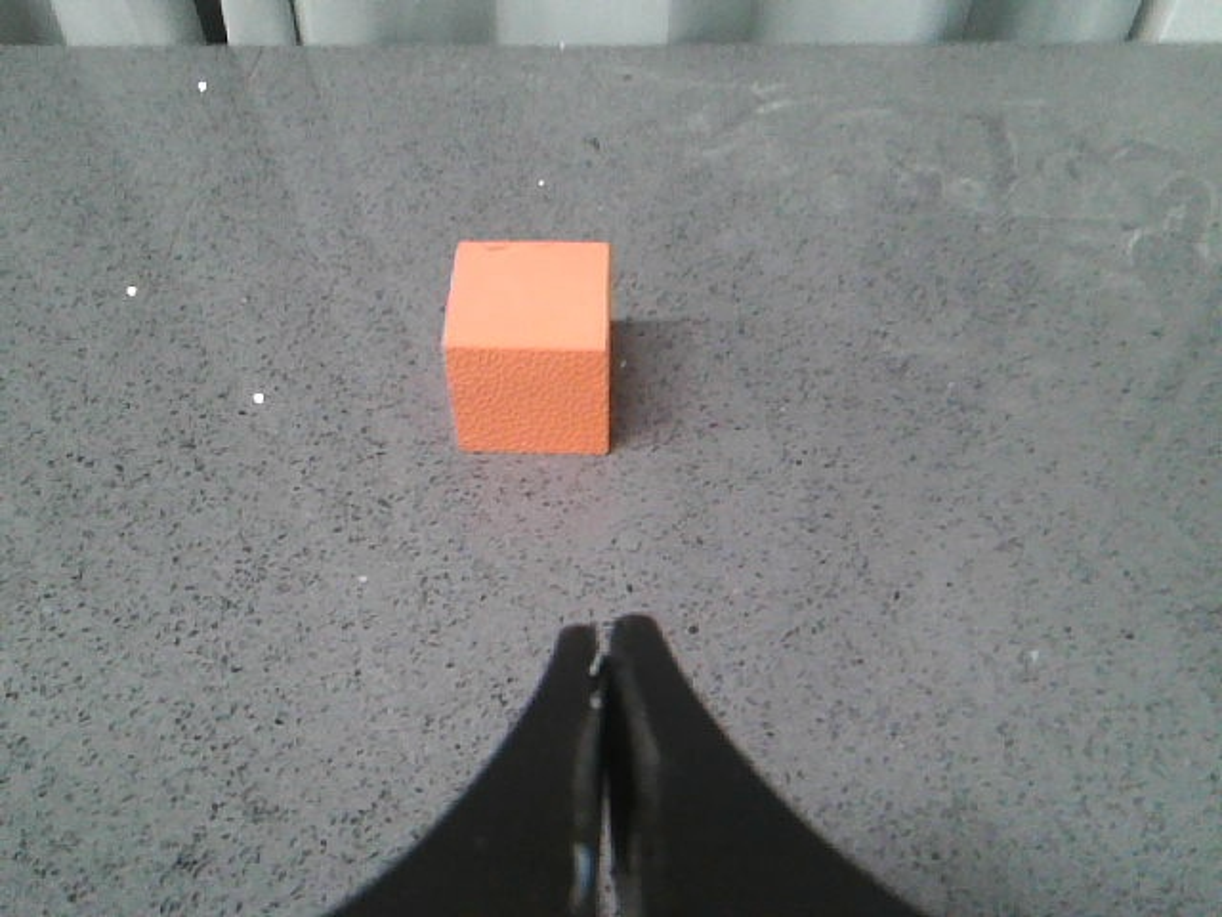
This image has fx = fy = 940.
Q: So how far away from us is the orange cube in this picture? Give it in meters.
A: 0.341 m.
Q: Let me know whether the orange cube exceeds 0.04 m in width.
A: Yes.
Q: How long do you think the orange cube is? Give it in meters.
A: 0.082 m.
